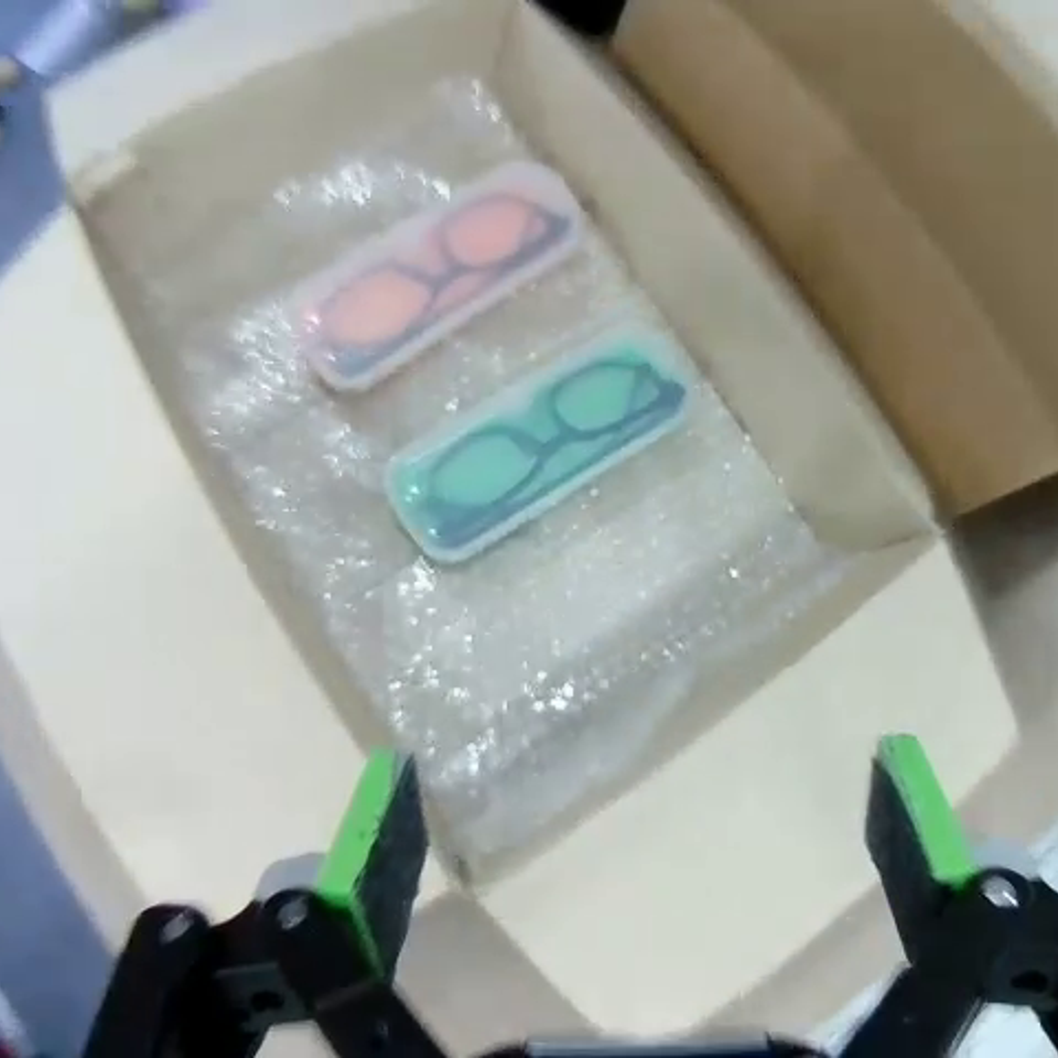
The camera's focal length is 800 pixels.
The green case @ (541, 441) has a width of 6.4 centimeters.
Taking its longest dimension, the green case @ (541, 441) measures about 15.9 centimeters.
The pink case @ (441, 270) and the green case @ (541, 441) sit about 11.9 centimeters from each other.
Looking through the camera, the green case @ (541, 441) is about 39.0 centimeters away.
